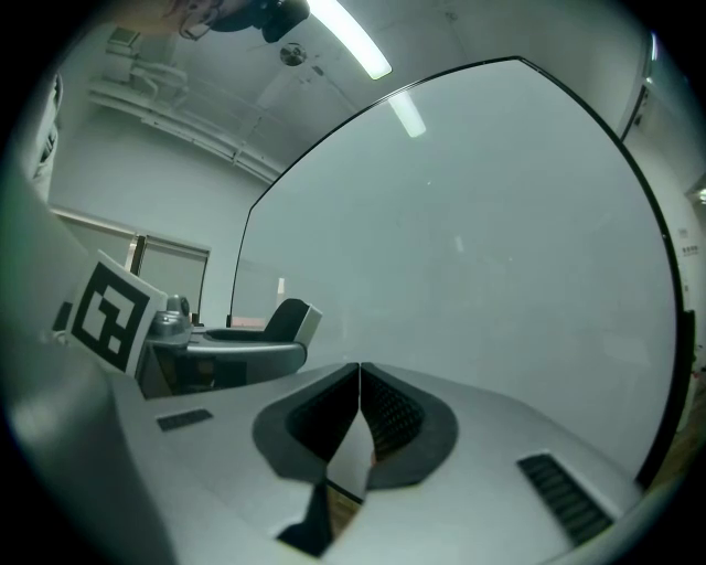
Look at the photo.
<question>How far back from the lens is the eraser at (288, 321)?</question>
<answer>15.5 centimeters</answer>
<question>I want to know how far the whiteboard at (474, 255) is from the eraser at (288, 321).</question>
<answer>20.4 centimeters</answer>
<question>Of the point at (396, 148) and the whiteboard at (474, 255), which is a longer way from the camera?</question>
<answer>The point at (396, 148)</answer>
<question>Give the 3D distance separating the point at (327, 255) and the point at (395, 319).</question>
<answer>16.7 centimeters</answer>
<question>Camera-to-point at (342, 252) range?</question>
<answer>27.2 centimeters</answer>
